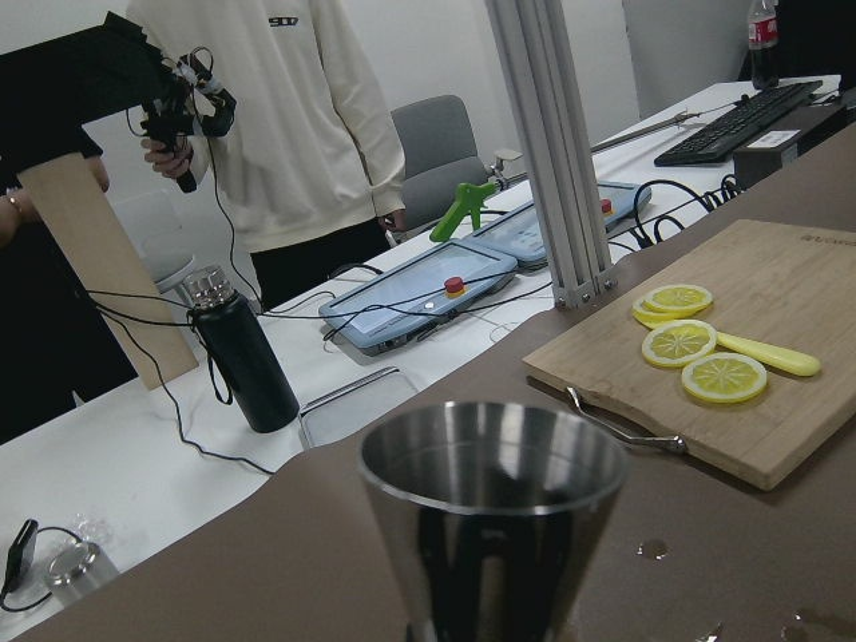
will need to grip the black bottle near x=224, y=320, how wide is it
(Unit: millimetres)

67 mm.

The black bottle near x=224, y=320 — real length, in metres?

0.230 m.

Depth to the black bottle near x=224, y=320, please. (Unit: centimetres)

75.5 cm.

